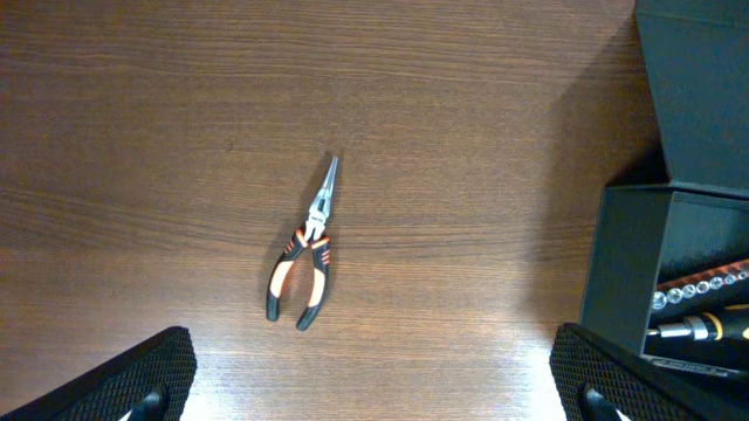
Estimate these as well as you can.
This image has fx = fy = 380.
### Would the lid near (693,29) be on the right or left hand side of a person looking over the camera's shoulder?
right

### In a top-bottom mirrored copy of this photo, which side shows the yellow-and-black screwdriver near (708,326), right or left?
right

### Which direction, left or right, do you sweep the lid near (693,29) to get it closer to the gripper, as the camera sees it?
left

### If this photo were rotated 180 degrees, which would then sit nearer the bottom edge, the lid near (693,29) or the yellow-and-black screwdriver near (708,326)?
the lid

